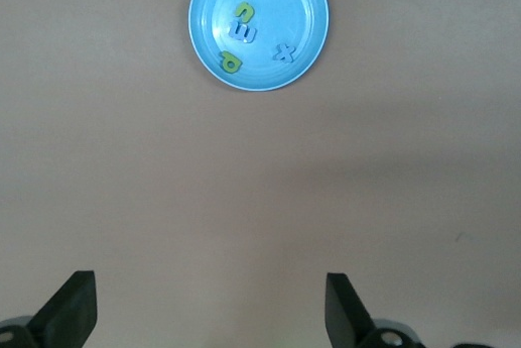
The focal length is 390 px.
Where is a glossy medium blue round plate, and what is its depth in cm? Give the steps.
Pixel: (259, 4)
Endpoints: (188, 18), (328, 18)
Size in pixels = 328 - 188 = 140 px
Physical size ≈ 19.9 cm
Distance from the camera = focal length × physical size / size in pixels = 390 × 19.9 / 140 = 55.4 cm
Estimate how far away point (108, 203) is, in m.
0.647
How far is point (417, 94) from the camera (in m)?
0.593
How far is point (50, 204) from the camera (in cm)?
65.1
